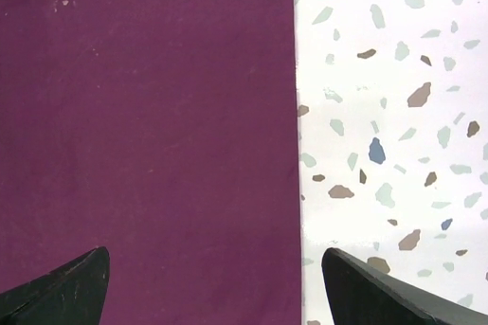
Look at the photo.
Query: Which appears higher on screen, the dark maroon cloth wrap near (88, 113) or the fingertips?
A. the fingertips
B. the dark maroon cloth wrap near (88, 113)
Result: B.
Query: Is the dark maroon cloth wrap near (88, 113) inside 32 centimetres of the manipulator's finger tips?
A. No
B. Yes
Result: B.
